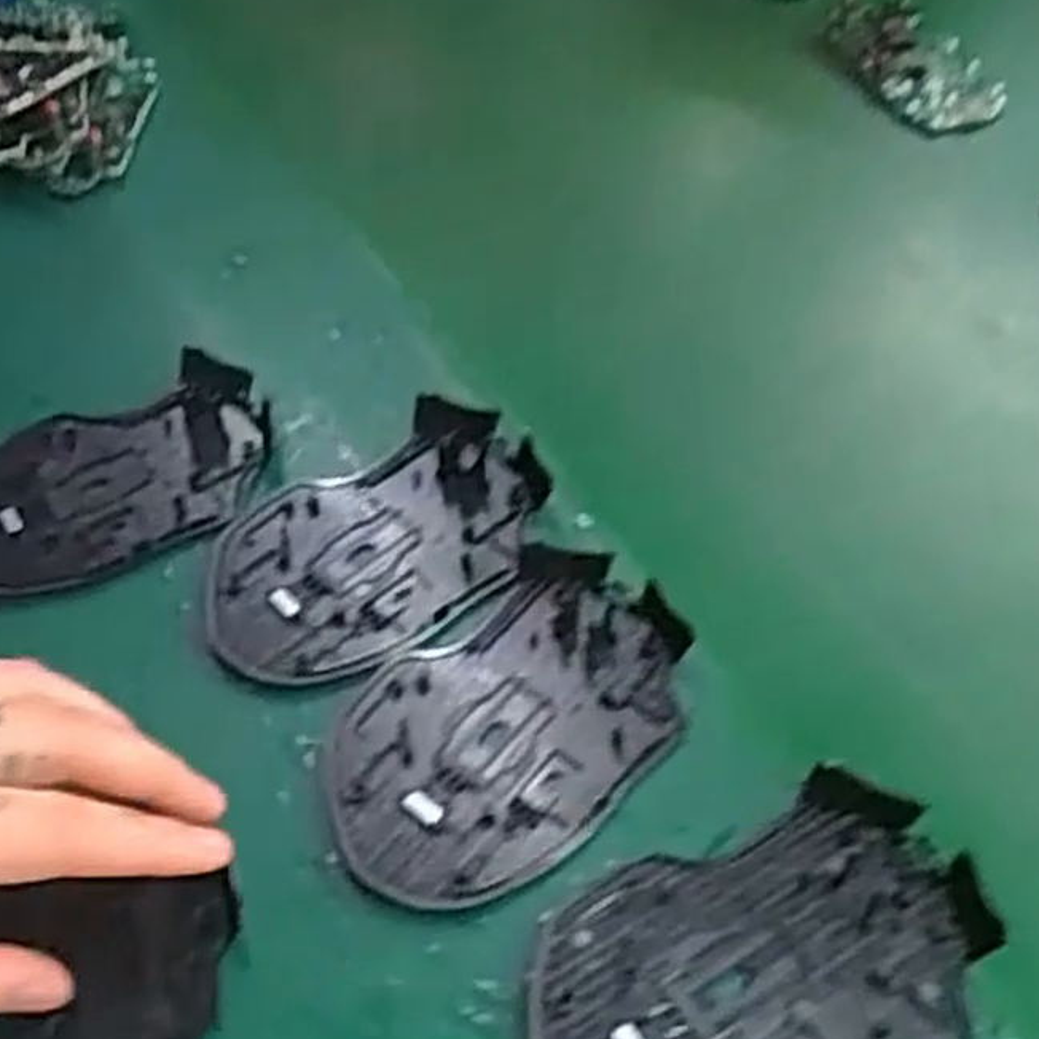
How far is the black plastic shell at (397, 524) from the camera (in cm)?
40.1
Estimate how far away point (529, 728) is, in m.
0.354
